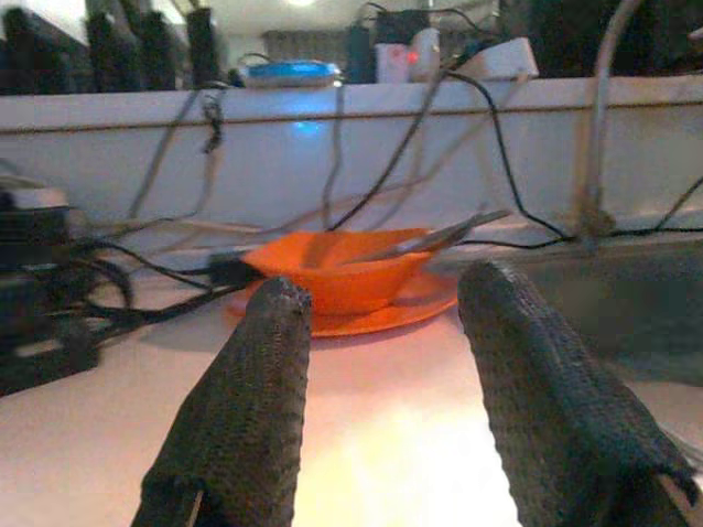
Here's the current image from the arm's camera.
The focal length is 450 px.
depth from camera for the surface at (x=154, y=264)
~567 millimeters
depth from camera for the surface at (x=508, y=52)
~563 millimeters
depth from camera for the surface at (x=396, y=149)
~586 millimeters
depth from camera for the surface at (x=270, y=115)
~551 millimeters
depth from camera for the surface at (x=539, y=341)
~69 millimeters
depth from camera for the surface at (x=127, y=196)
~559 millimeters
